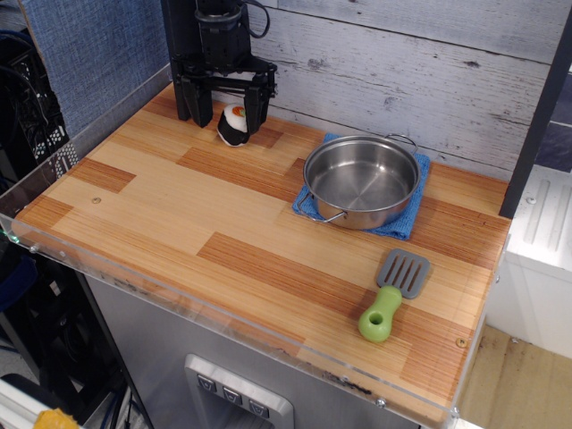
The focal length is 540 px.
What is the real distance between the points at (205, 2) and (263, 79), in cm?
8.2
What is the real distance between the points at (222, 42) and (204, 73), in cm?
5.8
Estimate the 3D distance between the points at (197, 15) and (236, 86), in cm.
7.1
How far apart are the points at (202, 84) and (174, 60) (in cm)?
3.3
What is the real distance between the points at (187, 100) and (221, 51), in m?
0.067
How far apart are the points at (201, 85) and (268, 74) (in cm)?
7.1
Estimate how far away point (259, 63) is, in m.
0.492
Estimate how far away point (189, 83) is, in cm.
50.7
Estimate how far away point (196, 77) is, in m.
0.517
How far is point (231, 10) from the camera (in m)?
0.462
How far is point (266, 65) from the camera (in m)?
0.489
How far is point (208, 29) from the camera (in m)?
0.468
